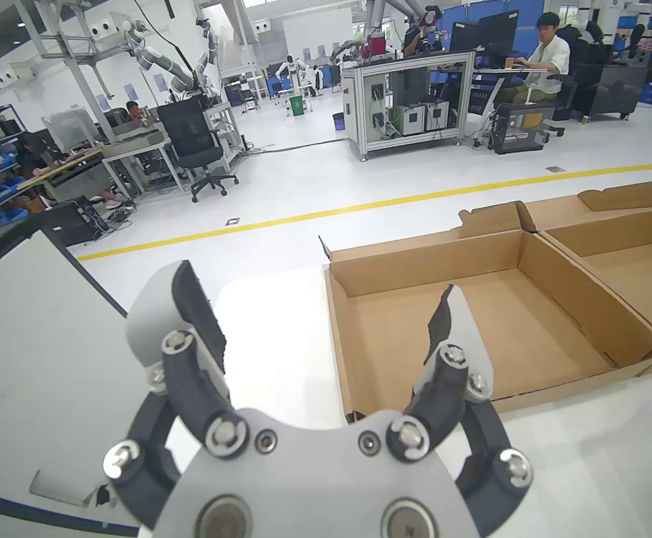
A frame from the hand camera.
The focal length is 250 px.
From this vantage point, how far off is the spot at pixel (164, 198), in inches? 125.6
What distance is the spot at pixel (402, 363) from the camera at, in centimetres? 30.3
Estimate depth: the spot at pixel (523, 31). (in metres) 2.278
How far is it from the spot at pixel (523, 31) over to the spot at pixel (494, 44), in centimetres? 55.8
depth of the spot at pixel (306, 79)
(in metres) 5.674
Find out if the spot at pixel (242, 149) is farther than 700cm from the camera no
